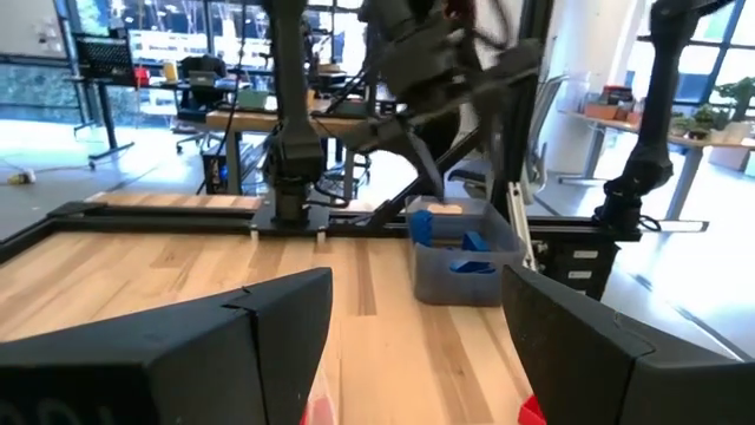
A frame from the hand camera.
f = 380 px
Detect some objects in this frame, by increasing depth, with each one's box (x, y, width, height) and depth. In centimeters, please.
1. wooden desk: [0, 195, 531, 230], 39.4 cm
2. blue plastic object: [451, 261, 44, 13], 46.7 cm
3. clear plastic bin: [406, 197, 119, 110], 47.5 cm
4. blue plastic object: [462, 231, 28, 22], 59.0 cm
5. wooden desk: [559, 112, 196, 109], 292.4 cm
6. green potted plant: [688, 105, 28, 34], 293.4 cm
7. red object: [134, 67, 16, 19], 338.3 cm
8. black office chair: [176, 54, 50, 99], 342.4 cm
9. brown cardboard box: [584, 104, 35, 16], 353.5 cm

